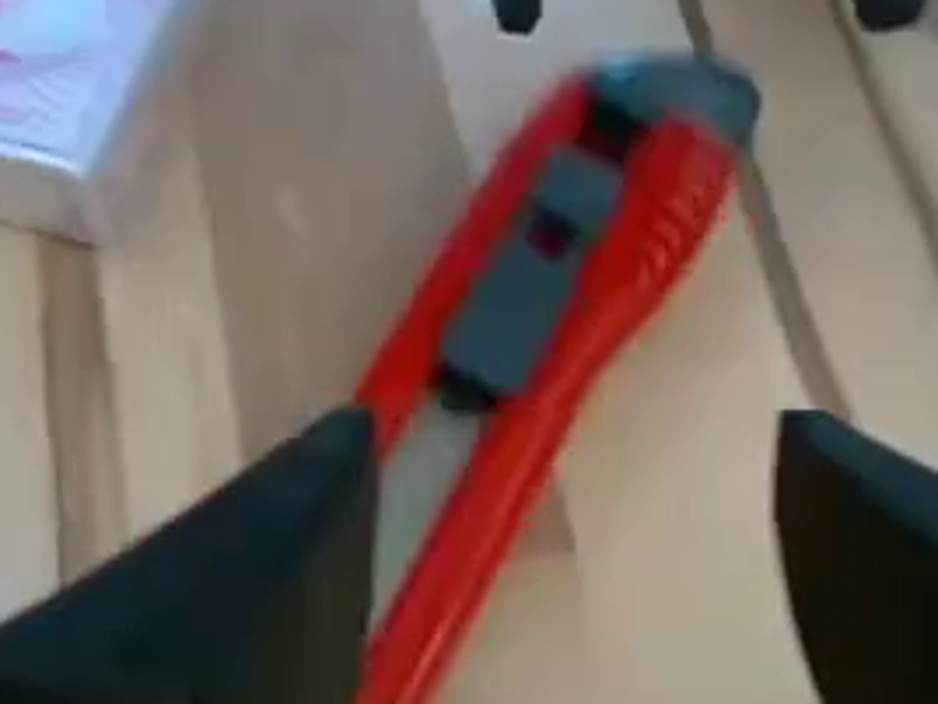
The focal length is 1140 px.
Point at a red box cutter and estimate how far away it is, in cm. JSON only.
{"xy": [596, 201], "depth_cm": 18.8}
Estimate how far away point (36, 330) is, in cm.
17.5
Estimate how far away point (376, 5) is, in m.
0.22
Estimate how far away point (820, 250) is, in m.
0.21
